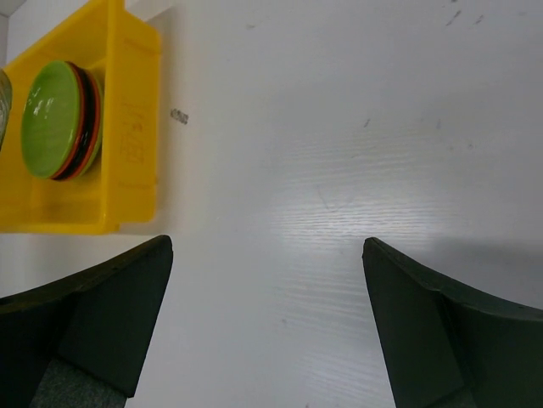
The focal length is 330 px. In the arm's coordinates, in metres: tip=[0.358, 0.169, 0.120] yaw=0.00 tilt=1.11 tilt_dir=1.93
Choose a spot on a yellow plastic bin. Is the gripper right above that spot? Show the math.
Yellow plastic bin: pixel (132, 59)
Going straight down, the gripper lands at: (357, 244)
Error right in the picture ≈ -0.216 m
Error up in the picture ≈ 0.187 m
Picture right, in the arm's axes = (cos(yaw), sin(yaw)) = (cos(0.00), sin(0.00)) = (1.000, 0.000)
Picture up, in the arm's axes = (-sin(yaw), cos(yaw)) = (0.000, 1.000)
Move = error right × picture right + error up × picture up = -0.216 × (1.000, 0.000) + 0.187 × (0.000, 1.000) = (-0.216, 0.187) m
New position = tip + move = (0.358, 0.169) + (-0.216, 0.187) = (0.142, 0.356) m
Length of the move = √((-0.216)² + 0.187²) = 0.286 m
Lined up (within 0.02 m)? 0.286 ≥ 0.02, so no
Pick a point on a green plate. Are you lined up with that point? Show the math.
Green plate: pixel (52, 114)
Going straight down, the gripper lands at: (357, 244)
Error right in the picture ≈ -0.370 m
Error up in the picture ≈ 0.161 m
Picture right, in the arm's axes = (cos(yaw), sin(yaw)) = (cos(0.00), sin(0.00)) = (1.000, 0.000)
Picture up, in the arm's axes = (-sin(yaw), cos(yaw)) = (0.000, 1.000)
Move = error right × picture right + error up × picture up = -0.370 × (1.000, 0.000) + 0.161 × (0.000, 1.000) = (-0.370, 0.161) m
New position = tip + move = (0.358, 0.169) + (-0.370, 0.161) = (-0.012, 0.330) m
Length of the move = √((-0.370)² + 0.161²) = 0.404 m
Lined up (within 0.02 m)? 0.404 ≥ 0.02, so no
